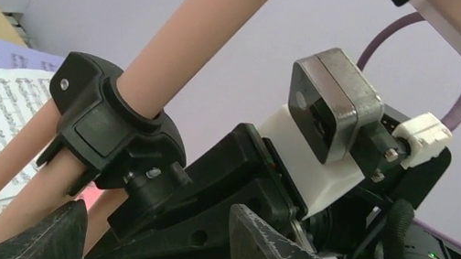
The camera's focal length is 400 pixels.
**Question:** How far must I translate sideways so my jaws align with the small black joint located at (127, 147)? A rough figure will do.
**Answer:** From here, 0.01 meters left.

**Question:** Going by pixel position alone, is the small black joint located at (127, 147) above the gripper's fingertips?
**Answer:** Yes.

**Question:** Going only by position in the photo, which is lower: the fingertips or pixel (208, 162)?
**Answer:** The fingertips are lower in the photo.

